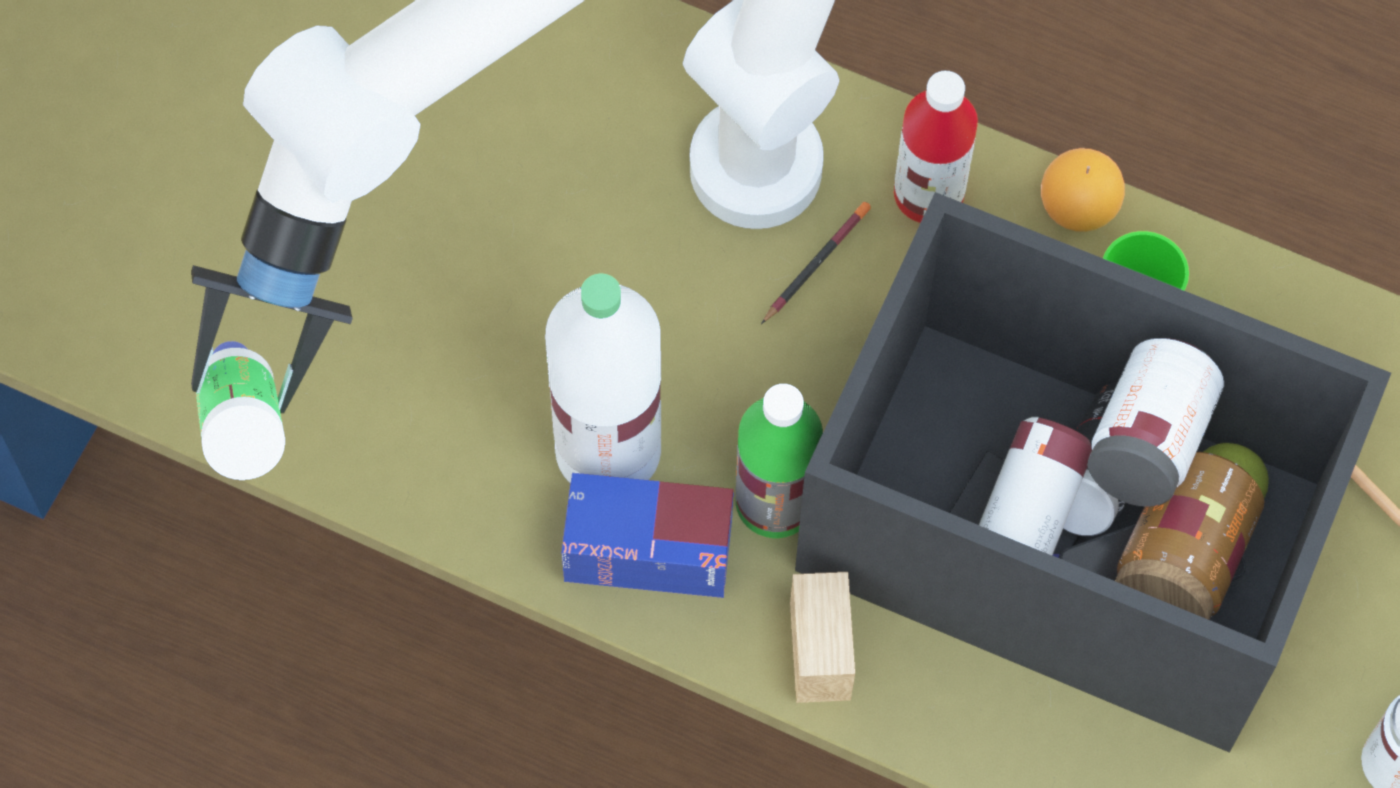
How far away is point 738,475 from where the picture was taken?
8.630 feet

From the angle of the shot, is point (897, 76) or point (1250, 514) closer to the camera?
point (1250, 514)

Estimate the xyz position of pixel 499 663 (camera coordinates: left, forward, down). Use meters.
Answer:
(0.221, 3.606, 0.297)

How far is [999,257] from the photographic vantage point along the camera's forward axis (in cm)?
259.5

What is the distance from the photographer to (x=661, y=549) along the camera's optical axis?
2.614 meters

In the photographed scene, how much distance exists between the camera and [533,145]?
283.5 cm

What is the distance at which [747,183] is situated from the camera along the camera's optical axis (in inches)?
109.36

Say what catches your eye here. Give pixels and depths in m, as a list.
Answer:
- jar (1038, 484): 2.544 m
- bottle (935, 145): 2.682 m

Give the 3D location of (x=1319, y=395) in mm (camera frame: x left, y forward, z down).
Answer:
(-487, 2570, 1)

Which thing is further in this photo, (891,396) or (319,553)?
(319,553)

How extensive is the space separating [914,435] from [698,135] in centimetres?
32.1

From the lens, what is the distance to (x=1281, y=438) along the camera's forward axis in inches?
104.98

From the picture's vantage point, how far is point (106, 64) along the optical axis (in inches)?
112.70

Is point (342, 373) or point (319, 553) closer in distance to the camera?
point (342, 373)

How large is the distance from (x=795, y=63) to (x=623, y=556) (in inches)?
16.40

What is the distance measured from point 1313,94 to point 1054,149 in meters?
0.320

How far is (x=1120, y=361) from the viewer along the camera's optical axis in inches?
105.03

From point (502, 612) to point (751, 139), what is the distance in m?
1.063
